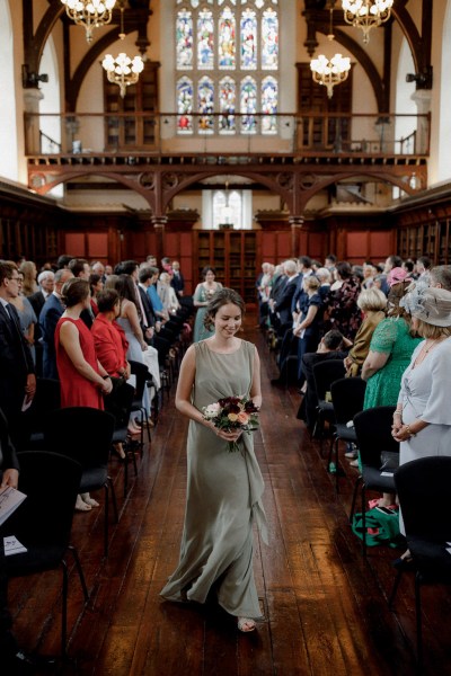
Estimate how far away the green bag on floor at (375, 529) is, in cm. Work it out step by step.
Edge pixels: (351, 527), (399, 527)
Actual span ≈ 33.6 cm
Apparent span = 399 - 351 = 48 px
Focal length ≈ 690 px
Distance = focal length × actual span / apparent span = 690 × 33.6 / 48 = 483.0 cm
